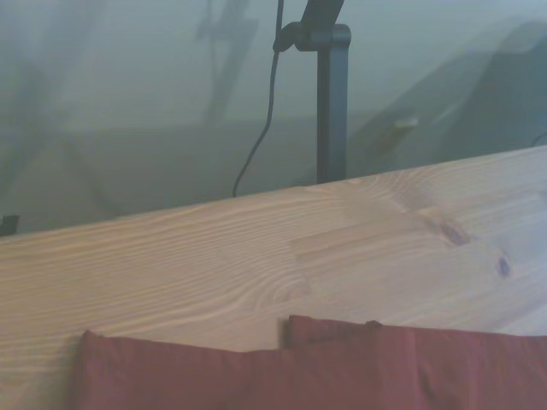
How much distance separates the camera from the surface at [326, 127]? 533 mm
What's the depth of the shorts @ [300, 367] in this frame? 359 mm
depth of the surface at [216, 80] 772 mm
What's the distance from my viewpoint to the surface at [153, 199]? 977 mm
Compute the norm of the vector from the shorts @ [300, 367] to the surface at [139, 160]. 582 mm
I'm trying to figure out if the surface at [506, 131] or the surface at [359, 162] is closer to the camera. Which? The surface at [359, 162]
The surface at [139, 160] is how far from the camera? 858 mm
